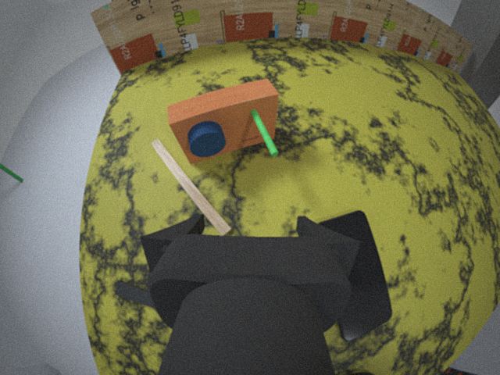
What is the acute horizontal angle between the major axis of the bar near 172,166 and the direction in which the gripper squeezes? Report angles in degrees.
47
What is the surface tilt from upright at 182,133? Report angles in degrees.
0
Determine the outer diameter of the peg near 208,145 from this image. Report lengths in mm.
42
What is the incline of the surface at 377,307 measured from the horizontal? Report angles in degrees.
0
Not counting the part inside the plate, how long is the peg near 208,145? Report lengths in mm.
19
